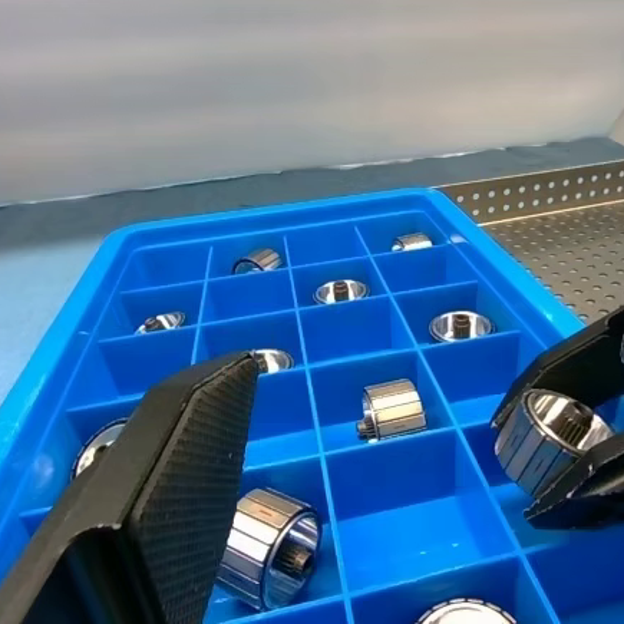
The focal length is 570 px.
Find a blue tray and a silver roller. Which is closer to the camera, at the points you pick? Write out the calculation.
Blue tray: pixel (425, 527), depth ≈ 21.4 cm
Silver roller: pixel (550, 429), depth ≈ 16.9 cm
Compare the depths: 16.9 < 21.4
Closer to the camera: silver roller
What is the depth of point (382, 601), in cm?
15.8
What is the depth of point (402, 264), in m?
0.35
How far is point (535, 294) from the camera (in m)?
0.26
